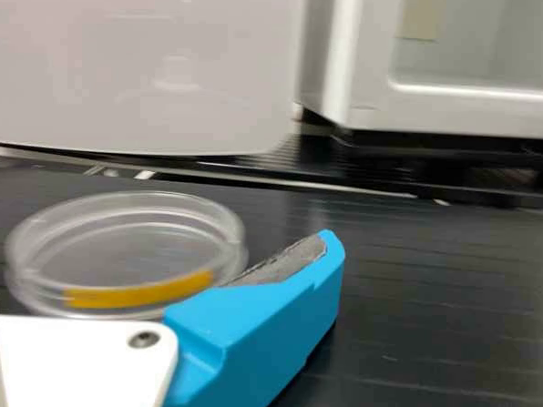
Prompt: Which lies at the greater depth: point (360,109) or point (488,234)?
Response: Point (360,109).

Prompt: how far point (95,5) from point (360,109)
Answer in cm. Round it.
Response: Roughly 22 cm.

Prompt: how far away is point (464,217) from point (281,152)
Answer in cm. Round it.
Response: Roughly 19 cm.

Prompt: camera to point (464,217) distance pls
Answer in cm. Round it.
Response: Roughly 27 cm.

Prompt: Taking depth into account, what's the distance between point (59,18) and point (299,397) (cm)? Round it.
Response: Roughly 32 cm.

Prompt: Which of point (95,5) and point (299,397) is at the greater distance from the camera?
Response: Point (95,5).

